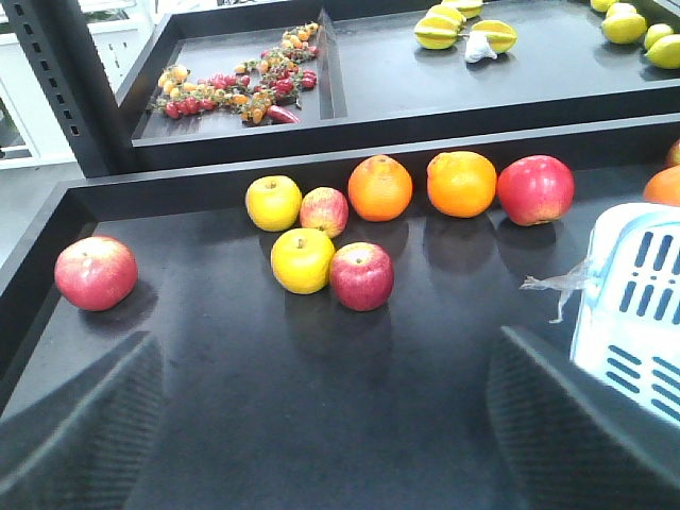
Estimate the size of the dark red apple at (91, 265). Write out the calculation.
Physical size ~ 9.0 cm
Opposite edges: (76, 242), (117, 303)
Size in pixels = sqrt((117 - 76)**2 + (303 - 242)**2) = 73 px
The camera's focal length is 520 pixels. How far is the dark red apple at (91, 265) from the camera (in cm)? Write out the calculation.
Depth = focal length * physical size / size in pixels = 520 * 9.0 / 73 = 64.1 cm
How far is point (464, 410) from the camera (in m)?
0.516
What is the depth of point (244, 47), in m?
1.337
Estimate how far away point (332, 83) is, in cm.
105.7
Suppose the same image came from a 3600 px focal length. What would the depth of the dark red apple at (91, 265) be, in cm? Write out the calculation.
Depth = focal length * physical size / size in pixels = 3600 * 9.0 / 73 = 443.8 cm
